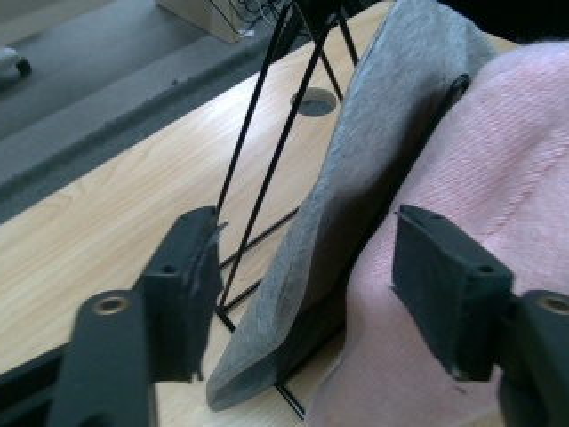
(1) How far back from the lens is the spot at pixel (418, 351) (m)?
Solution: 0.13
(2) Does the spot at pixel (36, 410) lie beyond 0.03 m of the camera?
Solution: Yes.
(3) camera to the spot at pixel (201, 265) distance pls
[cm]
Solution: 8
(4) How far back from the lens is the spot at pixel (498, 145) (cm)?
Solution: 12
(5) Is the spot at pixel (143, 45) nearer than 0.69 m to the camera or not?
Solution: No.
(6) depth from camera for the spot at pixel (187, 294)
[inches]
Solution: 3
